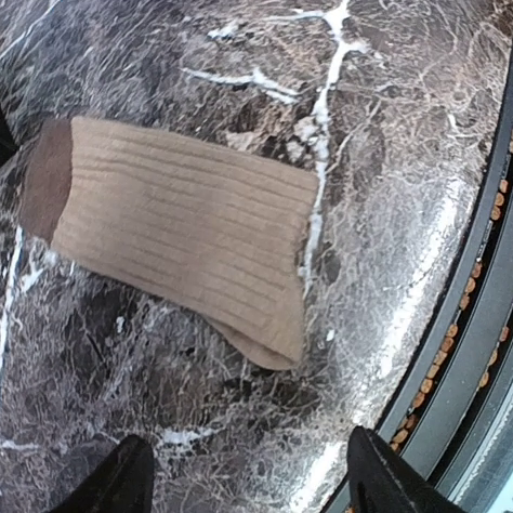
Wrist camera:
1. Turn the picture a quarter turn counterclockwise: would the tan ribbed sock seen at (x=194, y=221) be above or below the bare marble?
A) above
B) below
A
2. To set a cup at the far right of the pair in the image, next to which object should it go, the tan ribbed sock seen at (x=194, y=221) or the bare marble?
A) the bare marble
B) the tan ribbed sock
B
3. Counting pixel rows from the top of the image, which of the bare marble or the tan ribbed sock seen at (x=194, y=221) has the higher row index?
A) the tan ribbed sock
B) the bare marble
B
